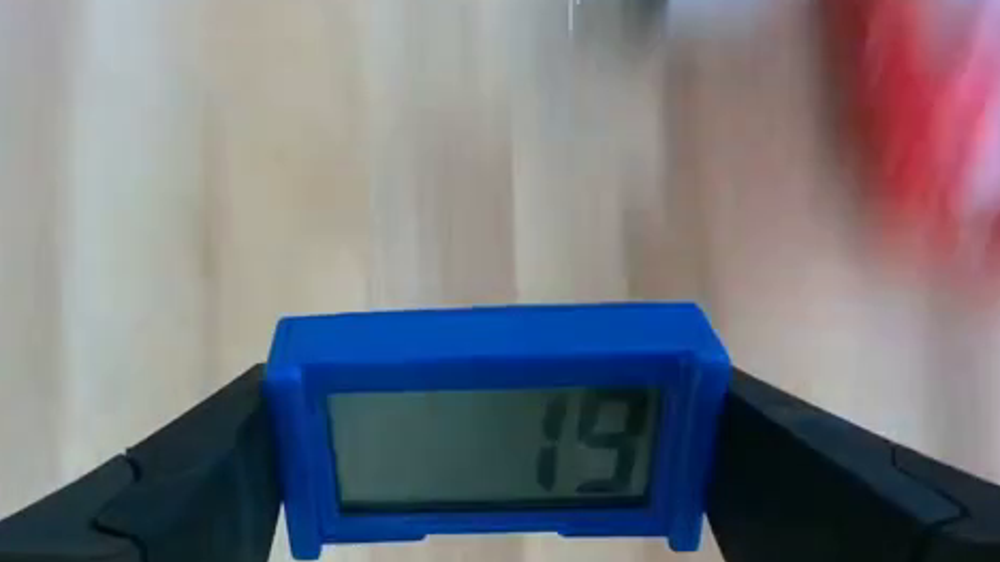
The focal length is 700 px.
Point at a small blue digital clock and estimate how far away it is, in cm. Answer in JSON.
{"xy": [473, 417], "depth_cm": 9.2}
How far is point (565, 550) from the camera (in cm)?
19.4
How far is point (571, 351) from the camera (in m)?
0.089
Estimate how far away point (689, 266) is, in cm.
19.7
